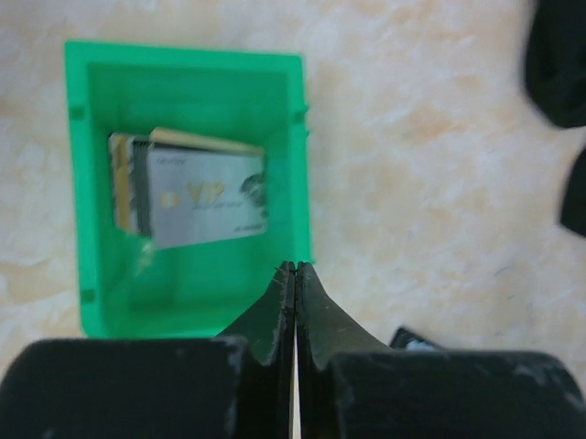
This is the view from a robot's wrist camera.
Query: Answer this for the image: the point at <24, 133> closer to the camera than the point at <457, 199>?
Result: yep
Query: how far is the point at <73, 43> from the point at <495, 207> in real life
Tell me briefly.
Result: Best guess: 339 millimeters.
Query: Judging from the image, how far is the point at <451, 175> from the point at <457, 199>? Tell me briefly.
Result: My estimate is 22 millimeters.
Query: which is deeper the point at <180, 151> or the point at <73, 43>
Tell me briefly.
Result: The point at <180, 151> sits farther back.
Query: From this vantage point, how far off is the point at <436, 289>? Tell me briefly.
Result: Around 338 millimeters.
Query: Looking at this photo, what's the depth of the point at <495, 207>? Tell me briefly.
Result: Approximately 352 millimeters.
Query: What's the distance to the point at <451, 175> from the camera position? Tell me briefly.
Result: Approximately 338 millimeters.
